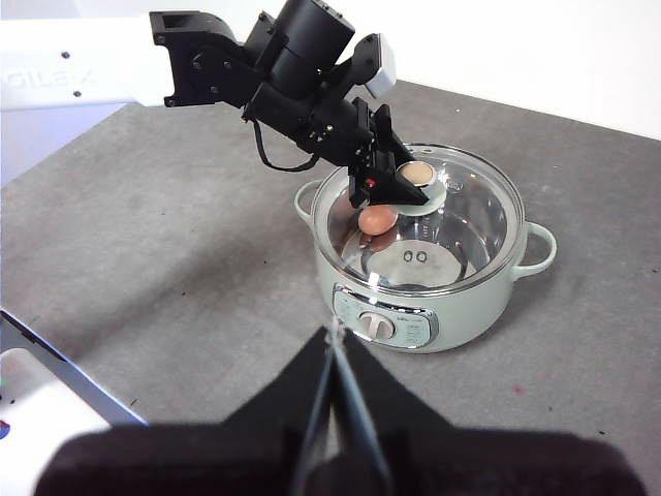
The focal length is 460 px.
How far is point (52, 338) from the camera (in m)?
0.629
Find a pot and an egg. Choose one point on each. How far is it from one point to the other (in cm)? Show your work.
Pot: at (430, 258), depth ≈ 61.9 cm
Egg: at (377, 219), depth ≈ 60.3 cm
Offset in the image plane ≈ 8.8 cm
Depth offset = 61.9 - 60.3 = 1.6 cm
Total distance = √(offset in the image plane² + depth offset²) = √(8.8² + 1.6²) = 8.9 cm
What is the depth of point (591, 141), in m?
0.771
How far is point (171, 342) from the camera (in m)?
0.607
